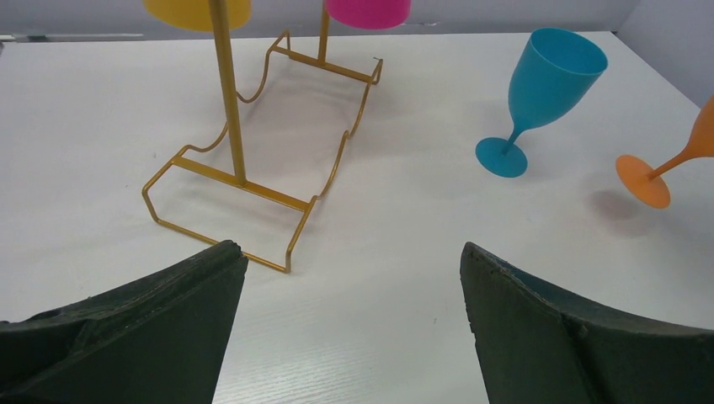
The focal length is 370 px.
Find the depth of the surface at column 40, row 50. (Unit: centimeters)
50.9 centimeters.

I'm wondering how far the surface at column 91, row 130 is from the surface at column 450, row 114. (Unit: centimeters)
48.0 centimeters.

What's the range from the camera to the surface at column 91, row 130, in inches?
17.4 inches.

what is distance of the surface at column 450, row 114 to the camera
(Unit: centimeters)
55.1 centimeters.

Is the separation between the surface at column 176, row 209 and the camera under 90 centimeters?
Yep.

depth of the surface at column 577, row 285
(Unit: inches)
16.0 inches.

